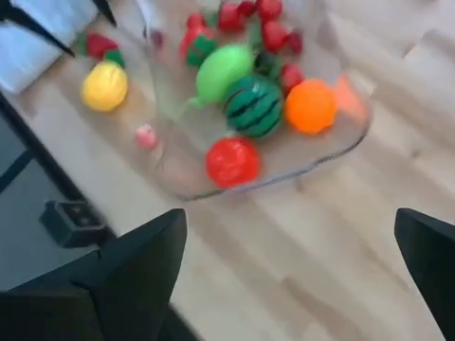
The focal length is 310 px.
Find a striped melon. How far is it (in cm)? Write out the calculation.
Location: (254, 100)
Endpoints: (248, 137), (258, 77)
Apparent size = √((258 − 248)² + (137 − 77)²) = 61 px
Real size ≈ 5.8 cm
Distance = focal length × real size / apparent size = 310 × 5.8 / 61 = 29.5 cm
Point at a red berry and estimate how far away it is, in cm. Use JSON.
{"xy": [197, 20], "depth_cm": 36.3}
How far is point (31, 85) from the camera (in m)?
0.430
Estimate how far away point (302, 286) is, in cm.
30.5
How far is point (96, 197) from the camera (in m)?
0.372
